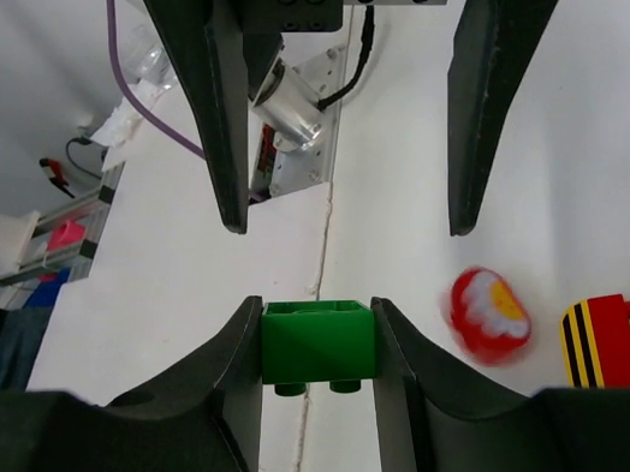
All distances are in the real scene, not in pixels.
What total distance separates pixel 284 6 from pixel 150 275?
567 millimetres

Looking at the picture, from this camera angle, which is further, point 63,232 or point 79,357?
point 63,232

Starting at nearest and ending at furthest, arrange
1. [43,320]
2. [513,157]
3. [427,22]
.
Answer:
[513,157] < [427,22] < [43,320]

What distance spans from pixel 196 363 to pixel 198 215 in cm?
57.8

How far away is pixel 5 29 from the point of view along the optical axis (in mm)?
1056

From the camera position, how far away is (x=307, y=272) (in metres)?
0.479

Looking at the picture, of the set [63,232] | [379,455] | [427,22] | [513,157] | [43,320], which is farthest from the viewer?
[43,320]

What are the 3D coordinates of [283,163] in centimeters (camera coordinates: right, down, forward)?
(-3.8, -8.7, 57.2)

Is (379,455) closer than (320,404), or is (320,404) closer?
(379,455)

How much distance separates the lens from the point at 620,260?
11.98 inches

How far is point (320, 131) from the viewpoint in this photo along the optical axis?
1.806 ft

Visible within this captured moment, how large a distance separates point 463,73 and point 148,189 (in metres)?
0.716

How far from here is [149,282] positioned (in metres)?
0.667

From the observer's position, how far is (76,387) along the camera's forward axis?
681 millimetres

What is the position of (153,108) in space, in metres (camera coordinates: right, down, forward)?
(-0.312, -0.246, 0.923)

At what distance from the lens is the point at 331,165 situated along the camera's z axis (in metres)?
0.523

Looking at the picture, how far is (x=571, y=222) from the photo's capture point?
33.4 centimetres

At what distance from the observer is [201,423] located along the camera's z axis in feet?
0.221

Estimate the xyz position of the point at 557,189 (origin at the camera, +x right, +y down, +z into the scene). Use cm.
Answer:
(18.3, -3.5, 35.1)

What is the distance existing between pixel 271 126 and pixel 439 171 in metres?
0.219

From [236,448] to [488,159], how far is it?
0.106 m

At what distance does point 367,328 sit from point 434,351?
0.102ft

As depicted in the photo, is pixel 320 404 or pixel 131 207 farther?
pixel 131 207
